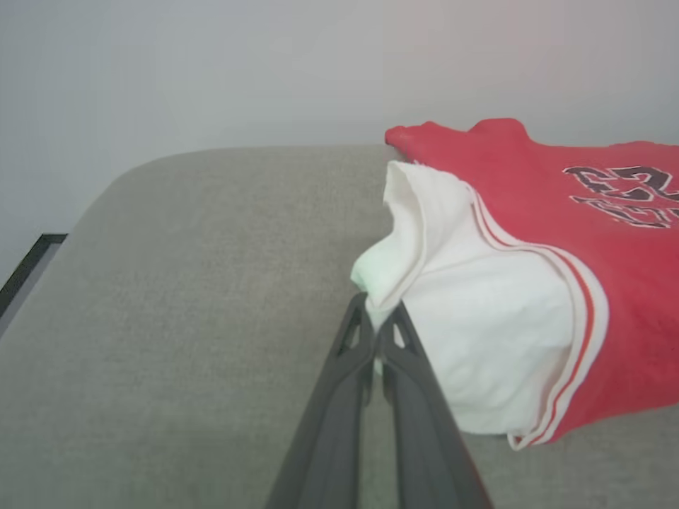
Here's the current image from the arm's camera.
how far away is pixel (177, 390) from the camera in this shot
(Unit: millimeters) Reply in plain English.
From the viewpoint of this photo, pixel (177, 390) is 213 mm away.
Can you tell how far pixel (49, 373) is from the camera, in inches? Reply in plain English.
Pixel (49, 373) appears at a camera distance of 9.0 in.
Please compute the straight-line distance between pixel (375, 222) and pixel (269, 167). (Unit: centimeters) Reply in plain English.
Measured point to point, pixel (375, 222) and pixel (269, 167) are 13.2 cm apart.
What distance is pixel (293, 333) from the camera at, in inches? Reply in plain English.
The depth of pixel (293, 333) is 8.7 in.
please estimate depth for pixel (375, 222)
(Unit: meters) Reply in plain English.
Pixel (375, 222) appears at a camera distance of 0.274 m.
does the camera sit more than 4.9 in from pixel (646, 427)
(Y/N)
Y
